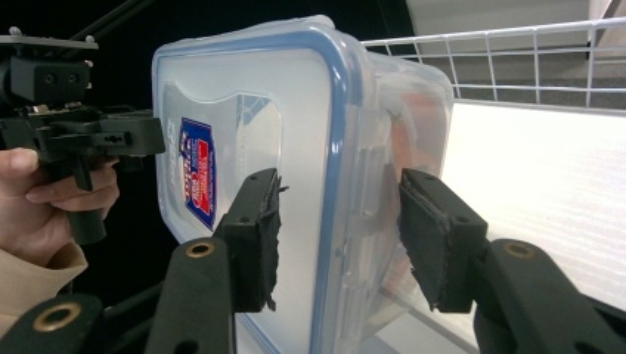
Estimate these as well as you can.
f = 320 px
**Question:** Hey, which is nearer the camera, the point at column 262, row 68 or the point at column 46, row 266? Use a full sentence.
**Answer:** For the point at column 262, row 68 versus the point at column 46, row 266, closer to the camera is the point at column 262, row 68.

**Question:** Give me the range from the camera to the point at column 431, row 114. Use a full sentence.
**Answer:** The distance from the camera to the point at column 431, row 114 is 125 millimetres.

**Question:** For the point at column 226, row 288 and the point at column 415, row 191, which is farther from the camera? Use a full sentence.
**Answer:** Of the point at column 226, row 288 and the point at column 415, row 191, the one farther from the camera is the point at column 415, row 191.

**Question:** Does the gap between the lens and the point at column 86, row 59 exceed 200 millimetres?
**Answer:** yes

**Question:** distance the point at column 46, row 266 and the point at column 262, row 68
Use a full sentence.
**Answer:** The distance separating the point at column 46, row 266 and the point at column 262, row 68 is roughly 339 millimetres.

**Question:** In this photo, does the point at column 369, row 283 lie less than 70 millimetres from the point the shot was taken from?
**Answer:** no

